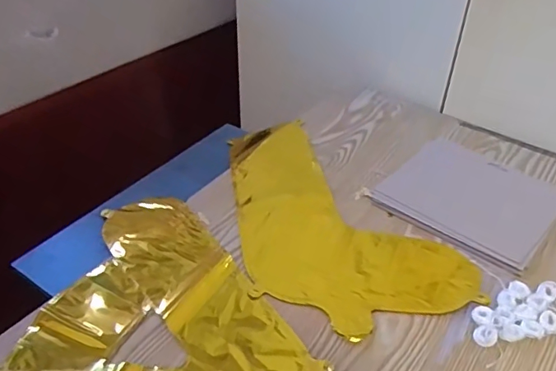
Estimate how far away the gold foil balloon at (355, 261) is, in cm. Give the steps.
Endpoints: (236, 139), (451, 312)
Actual size ≈ 34.8 cm
Apparent size = √((451 - 236)² + (312 - 139)²) = 276 px
Focal length ≈ 520 px
Depth = focal length · actual size / apparent size = 520 · 34.8 / 276 = 65.6 cm
